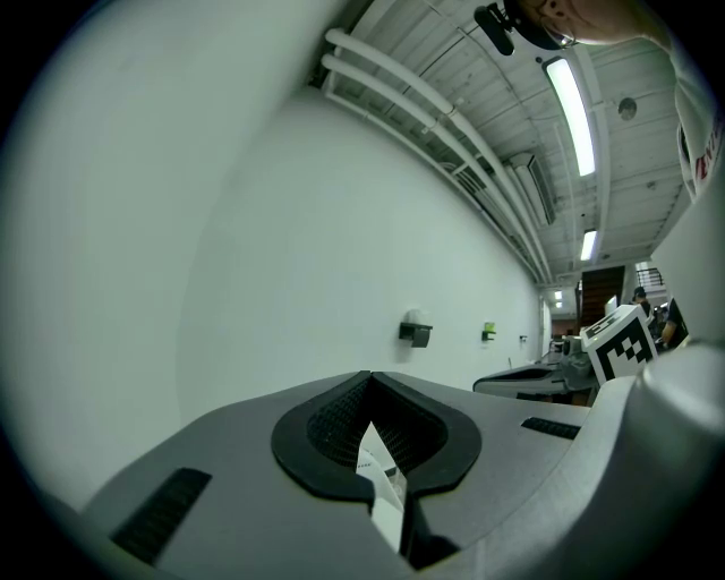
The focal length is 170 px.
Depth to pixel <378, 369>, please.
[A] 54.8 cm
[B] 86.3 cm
B
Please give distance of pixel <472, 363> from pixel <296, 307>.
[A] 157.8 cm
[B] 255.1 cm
A
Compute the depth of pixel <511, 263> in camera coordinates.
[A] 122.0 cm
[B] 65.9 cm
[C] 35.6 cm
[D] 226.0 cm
D
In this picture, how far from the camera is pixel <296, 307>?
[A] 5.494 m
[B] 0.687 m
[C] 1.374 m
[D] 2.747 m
B
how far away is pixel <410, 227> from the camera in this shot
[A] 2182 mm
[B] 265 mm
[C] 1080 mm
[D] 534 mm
C
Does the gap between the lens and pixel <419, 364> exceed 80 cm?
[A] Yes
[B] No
A
